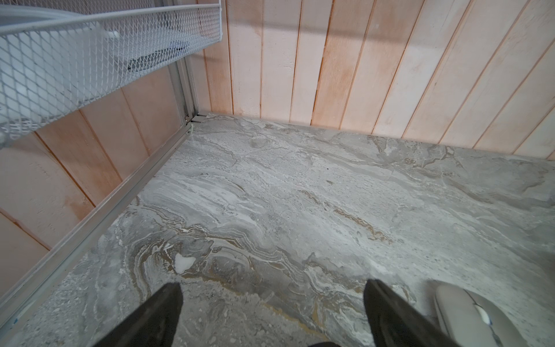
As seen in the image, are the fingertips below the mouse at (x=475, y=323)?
no
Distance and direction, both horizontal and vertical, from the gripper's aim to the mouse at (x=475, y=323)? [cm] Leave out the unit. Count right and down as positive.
(17.6, 9.4)
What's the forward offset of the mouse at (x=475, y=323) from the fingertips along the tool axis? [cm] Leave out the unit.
3.4
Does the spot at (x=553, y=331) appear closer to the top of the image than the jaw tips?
no
